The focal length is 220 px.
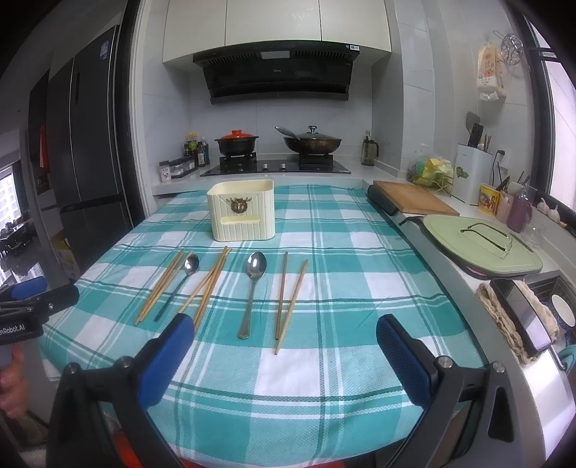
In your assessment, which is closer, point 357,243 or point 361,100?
point 357,243

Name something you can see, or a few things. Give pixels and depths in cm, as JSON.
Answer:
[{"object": "cream utensil holder", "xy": [243, 212], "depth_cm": 50.8}, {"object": "desk", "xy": [324, 360], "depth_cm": 25.7}]

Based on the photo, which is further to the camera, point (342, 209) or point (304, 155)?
point (304, 155)

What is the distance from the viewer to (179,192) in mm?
972

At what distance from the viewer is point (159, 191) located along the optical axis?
37.85 inches

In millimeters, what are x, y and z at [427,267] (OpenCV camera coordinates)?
(321, 41, 420)

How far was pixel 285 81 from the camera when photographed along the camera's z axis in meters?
1.035

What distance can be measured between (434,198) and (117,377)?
33.10 inches

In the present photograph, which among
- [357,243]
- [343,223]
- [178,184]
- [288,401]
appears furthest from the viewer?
[178,184]

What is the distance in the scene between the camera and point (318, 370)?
24.4 centimetres

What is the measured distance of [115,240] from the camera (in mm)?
1045

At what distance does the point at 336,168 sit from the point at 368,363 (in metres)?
1.019

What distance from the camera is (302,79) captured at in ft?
3.346

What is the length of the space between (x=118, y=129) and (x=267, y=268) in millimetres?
1028

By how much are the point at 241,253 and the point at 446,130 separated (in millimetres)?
1045

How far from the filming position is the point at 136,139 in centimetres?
76.9

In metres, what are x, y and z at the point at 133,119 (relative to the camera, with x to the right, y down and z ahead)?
(-0.694, -0.597, 0.713)

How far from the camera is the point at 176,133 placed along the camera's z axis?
1126mm
